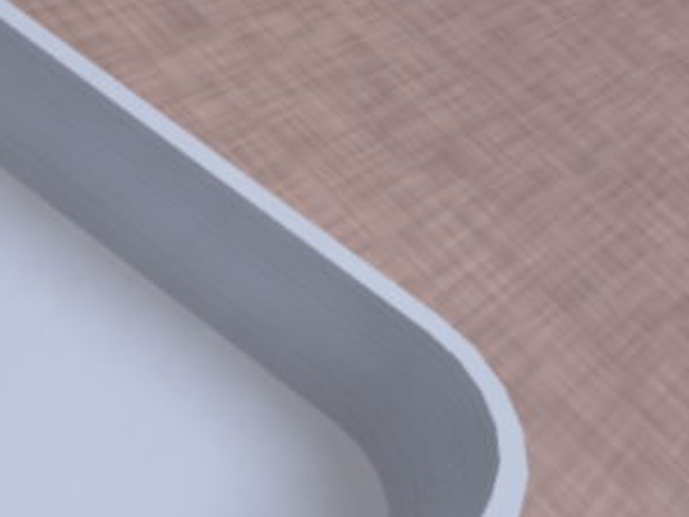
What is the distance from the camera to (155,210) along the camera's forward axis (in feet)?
0.691

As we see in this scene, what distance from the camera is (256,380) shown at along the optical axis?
221mm

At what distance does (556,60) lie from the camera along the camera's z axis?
15.57 inches

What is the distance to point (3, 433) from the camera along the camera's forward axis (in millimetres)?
179

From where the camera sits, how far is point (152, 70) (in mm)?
282

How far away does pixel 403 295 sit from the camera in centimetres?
20.1

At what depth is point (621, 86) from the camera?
0.404 m

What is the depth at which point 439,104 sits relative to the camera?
340 mm
